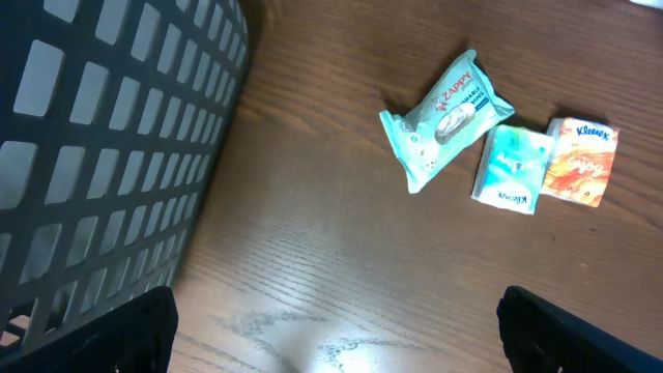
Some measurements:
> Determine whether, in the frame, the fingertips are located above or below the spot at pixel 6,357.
The fingertips appear above the spot at pixel 6,357 in the frame.
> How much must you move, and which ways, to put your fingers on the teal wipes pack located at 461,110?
The fingertips need to go 0.112 metres right, 0.003 metres up and 0.225 metres forward.
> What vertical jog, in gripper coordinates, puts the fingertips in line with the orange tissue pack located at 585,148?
For the arm to point straight at the orange tissue pack located at 585,148, its up/down shift in the gripper's frame is 0.027 metres down.
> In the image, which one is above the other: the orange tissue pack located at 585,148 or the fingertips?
The orange tissue pack located at 585,148 appears above the fingertips in the image.
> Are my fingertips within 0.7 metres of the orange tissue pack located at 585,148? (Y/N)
Y
